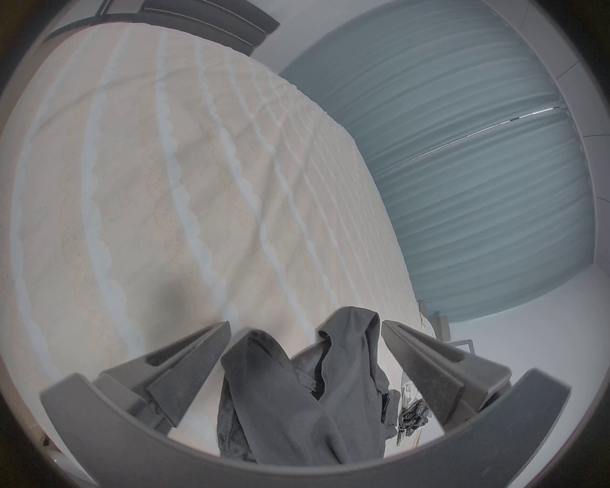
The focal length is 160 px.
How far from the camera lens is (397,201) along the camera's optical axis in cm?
131.6

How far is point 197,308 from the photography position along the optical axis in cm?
11.0

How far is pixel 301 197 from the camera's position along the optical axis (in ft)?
0.879

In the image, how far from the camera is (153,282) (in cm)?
9.0

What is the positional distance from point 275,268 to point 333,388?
7.43 inches

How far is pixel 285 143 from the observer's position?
28.3 centimetres

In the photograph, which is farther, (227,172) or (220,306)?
(227,172)

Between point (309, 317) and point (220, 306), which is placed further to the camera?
point (309, 317)

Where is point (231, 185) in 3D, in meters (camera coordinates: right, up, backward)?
(-0.080, 0.065, -0.167)

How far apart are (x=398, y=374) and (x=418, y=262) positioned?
122.0 centimetres

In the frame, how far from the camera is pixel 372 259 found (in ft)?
1.544

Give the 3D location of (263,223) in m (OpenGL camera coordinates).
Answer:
(-0.047, 0.024, -0.190)

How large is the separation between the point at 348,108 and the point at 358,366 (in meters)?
1.806

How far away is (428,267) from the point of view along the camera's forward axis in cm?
131.5

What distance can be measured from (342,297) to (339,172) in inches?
14.84

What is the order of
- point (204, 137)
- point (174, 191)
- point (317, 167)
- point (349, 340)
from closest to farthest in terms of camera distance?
point (174, 191) < point (204, 137) < point (349, 340) < point (317, 167)

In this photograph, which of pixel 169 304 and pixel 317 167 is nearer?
pixel 169 304

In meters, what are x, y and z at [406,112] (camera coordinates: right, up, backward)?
(0.857, 1.098, -1.012)

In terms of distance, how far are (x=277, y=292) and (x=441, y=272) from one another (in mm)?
1718

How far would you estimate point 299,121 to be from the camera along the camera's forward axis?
379mm

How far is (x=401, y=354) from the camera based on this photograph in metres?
0.066

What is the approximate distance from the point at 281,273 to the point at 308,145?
0.325 m

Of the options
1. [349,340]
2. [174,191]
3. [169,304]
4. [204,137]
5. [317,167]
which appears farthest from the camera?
[317,167]
